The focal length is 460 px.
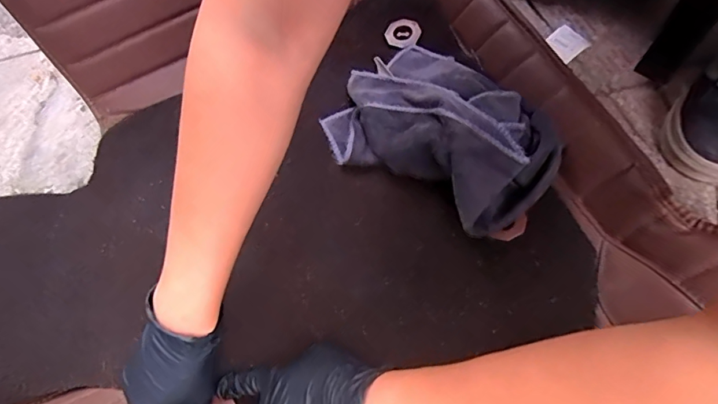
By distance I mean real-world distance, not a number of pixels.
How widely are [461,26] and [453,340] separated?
0.35 meters

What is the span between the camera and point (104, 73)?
521 millimetres

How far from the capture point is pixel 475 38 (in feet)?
1.76

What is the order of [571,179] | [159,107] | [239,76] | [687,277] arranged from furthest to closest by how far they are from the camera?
[159,107]
[571,179]
[687,277]
[239,76]

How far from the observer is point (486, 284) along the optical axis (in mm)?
451

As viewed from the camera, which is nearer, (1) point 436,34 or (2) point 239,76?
(2) point 239,76

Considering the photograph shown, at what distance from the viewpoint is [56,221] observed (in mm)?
476

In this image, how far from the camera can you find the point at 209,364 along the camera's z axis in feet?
1.17

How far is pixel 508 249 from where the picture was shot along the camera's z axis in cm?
46.5

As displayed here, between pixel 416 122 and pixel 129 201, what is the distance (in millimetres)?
331

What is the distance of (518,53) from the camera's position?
510mm

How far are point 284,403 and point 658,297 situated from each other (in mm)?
307

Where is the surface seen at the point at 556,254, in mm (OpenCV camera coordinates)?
(179, 47, 455)

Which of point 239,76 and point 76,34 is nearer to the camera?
point 239,76

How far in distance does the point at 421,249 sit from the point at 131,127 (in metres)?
0.37

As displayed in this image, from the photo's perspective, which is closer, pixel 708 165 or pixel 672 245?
pixel 672 245

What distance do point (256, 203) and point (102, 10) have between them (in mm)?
336

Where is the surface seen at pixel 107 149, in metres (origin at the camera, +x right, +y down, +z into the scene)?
(-0.302, -0.063, 0.518)

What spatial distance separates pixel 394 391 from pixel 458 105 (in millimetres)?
271

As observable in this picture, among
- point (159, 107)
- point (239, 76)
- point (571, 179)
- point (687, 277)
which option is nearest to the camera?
point (239, 76)

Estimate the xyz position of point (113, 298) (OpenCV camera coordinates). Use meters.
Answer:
(-0.259, 0.102, 0.463)

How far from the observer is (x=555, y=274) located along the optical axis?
44.7cm

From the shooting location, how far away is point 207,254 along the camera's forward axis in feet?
1.04
